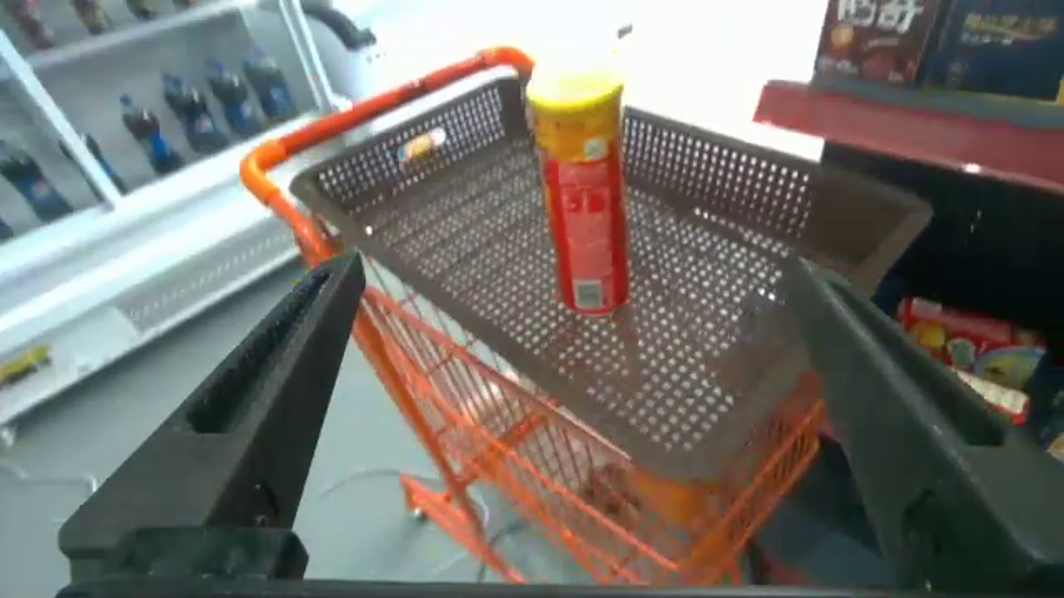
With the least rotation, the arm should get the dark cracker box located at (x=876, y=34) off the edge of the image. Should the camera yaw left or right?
Left
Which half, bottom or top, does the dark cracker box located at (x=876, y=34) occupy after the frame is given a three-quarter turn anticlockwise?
Bottom
